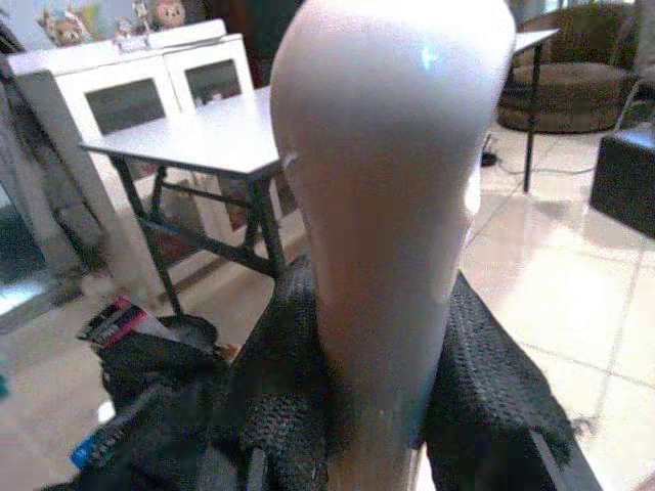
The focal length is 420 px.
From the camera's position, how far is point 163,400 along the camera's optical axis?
32.84 inches

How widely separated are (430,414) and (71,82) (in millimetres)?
1461

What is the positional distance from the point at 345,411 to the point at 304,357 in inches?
0.47

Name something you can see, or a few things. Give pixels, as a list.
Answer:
- pale broom handle [394, 184]

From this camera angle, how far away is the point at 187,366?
0.902 metres

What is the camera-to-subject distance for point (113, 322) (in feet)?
2.939

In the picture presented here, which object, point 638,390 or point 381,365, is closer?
point 381,365

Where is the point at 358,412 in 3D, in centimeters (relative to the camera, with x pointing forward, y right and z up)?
(6.6, 0.4, -2.6)

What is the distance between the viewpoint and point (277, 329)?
66 millimetres

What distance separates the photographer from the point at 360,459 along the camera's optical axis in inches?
2.88

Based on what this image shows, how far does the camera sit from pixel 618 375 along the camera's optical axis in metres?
0.975

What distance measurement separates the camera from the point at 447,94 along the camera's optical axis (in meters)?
0.060

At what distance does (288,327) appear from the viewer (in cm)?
6.6

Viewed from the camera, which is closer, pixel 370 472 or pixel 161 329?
pixel 370 472

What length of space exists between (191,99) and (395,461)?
1.580 m

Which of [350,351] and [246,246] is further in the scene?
[246,246]

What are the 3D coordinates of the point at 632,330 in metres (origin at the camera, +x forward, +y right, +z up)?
(1.079, 0.777, -0.218)

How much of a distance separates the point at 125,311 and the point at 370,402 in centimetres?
96.1
